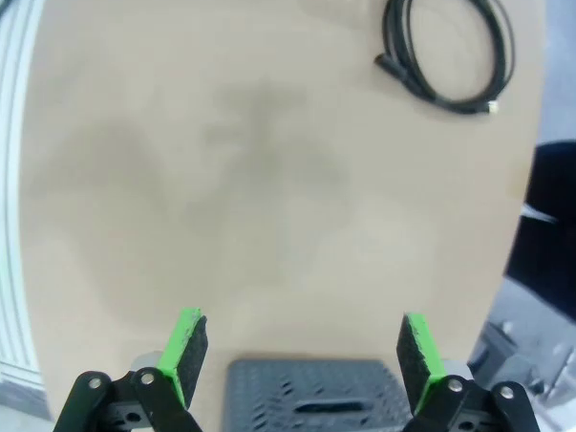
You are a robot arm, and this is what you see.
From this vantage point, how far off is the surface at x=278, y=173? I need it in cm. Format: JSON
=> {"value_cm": 32.1}
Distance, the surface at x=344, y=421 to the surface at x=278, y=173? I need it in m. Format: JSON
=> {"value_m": 0.242}
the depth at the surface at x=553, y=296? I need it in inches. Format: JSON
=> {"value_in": 21.1}
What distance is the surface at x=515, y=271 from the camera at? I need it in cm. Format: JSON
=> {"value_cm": 66.6}
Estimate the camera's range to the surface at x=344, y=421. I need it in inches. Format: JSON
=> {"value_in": 11.1}
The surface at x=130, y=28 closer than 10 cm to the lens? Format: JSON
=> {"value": false}
